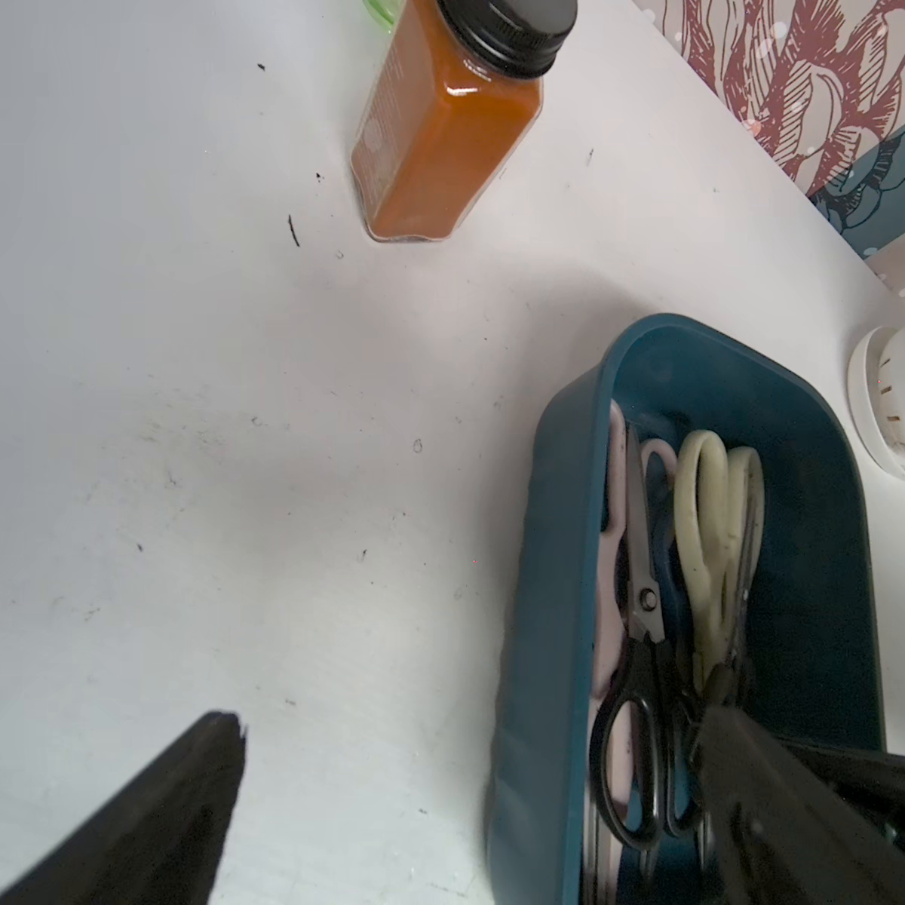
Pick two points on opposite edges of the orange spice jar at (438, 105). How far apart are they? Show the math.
Actual size: about 5.5 cm
Endpoints: (377, 81), (521, 137)
Size in the image = sqrt((521 - 377)^2 + (137 - 81)^2) = 155 px
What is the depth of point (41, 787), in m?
0.143
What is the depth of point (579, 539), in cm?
17.1
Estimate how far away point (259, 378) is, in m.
0.192
